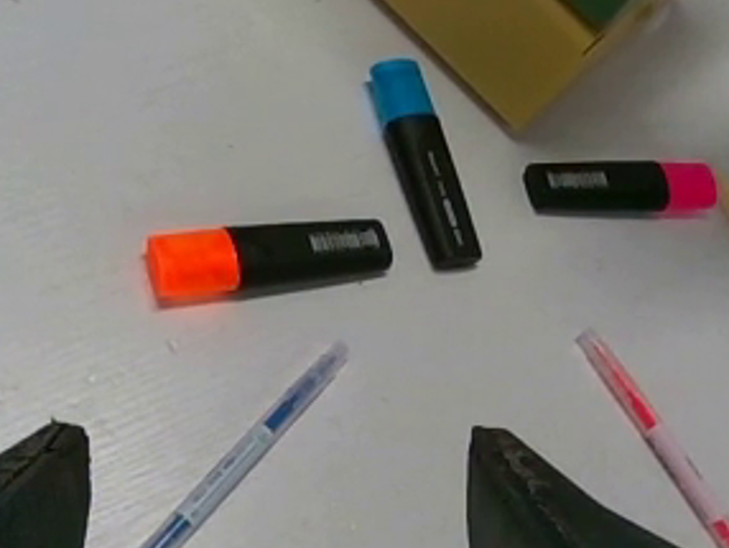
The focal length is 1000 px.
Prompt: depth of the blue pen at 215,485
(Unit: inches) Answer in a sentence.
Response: The depth is 14.3 inches.

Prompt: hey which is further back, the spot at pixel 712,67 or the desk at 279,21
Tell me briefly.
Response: the spot at pixel 712,67

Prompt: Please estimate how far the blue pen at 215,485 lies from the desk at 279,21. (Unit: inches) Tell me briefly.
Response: Roughly 9.3 inches.

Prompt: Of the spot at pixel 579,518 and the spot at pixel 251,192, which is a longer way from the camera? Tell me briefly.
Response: The spot at pixel 251,192, by depth.

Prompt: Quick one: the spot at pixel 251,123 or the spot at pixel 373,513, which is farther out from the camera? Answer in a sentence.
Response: My answer is the spot at pixel 251,123.

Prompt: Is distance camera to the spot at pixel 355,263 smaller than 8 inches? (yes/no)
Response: no

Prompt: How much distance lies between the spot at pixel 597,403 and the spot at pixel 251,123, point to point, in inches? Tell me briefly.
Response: roughly 7.9 inches

